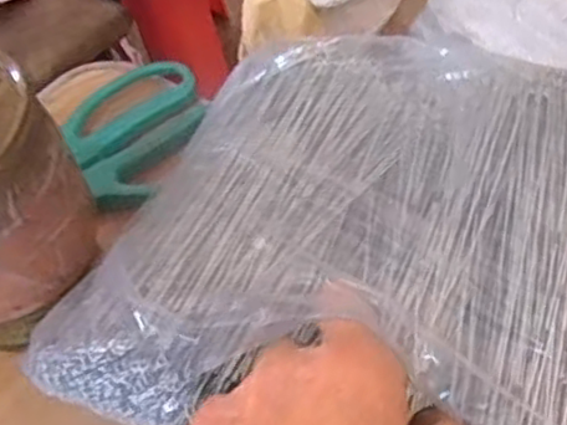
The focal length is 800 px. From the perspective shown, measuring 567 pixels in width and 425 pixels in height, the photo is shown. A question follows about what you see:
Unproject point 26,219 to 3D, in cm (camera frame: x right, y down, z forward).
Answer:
(-9.1, 0.3, 30.5)

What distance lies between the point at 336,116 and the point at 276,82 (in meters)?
0.035

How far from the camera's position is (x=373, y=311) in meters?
0.255

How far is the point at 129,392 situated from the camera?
11.01 inches

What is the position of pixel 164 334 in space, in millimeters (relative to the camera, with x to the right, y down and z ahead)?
(-40, 42, 279)

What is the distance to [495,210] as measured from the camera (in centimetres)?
29.0

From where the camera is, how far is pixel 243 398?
0.716ft

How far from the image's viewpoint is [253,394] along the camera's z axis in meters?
0.216

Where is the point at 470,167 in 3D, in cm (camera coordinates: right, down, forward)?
(7.4, -1.8, 31.0)

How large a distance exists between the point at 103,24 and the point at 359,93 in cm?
21.6

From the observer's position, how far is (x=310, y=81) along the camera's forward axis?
0.353m

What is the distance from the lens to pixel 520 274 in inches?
10.51

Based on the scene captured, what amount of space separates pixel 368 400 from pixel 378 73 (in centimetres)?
18.8

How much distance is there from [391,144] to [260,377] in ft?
0.477

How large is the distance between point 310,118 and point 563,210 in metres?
0.112

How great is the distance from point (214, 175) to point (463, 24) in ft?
0.669

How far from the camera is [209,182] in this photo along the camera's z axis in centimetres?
32.7

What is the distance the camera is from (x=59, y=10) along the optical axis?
0.505 meters
